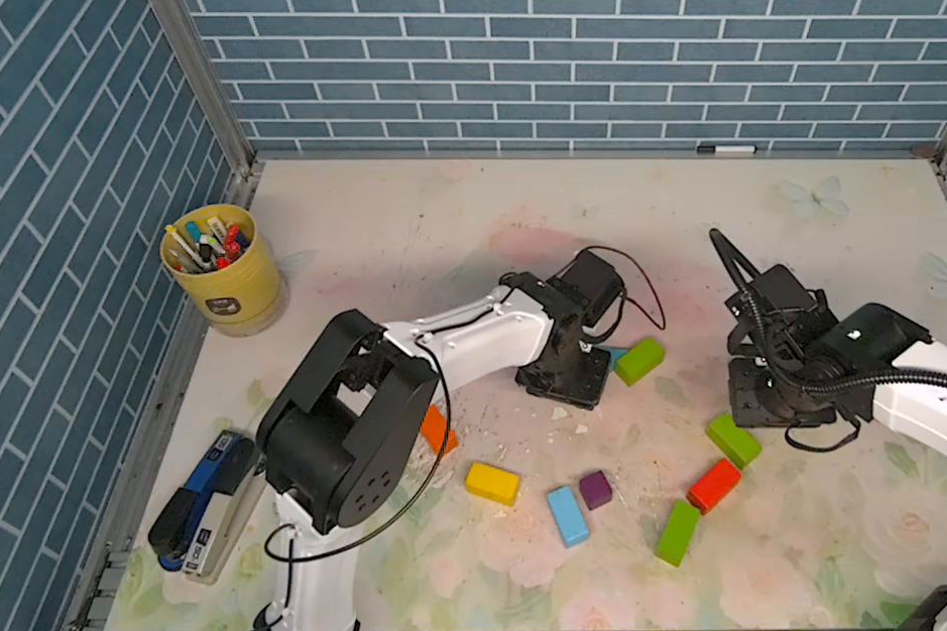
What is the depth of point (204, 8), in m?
1.058
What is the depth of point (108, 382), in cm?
91.8
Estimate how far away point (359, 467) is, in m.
0.500
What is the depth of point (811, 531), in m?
0.857
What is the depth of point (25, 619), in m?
0.777
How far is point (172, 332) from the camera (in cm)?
107.2
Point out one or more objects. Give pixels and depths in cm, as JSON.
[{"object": "yellow block", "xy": [499, 486], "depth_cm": 87.1}, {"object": "purple cube block", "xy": [597, 491], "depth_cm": 86.3}, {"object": "red block", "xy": [707, 494], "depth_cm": 85.7}, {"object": "blue black stapler", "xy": [196, 530], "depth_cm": 81.3}, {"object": "yellow pen cup", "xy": [215, 251], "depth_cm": 97.7}]
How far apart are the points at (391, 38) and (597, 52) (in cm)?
30.6
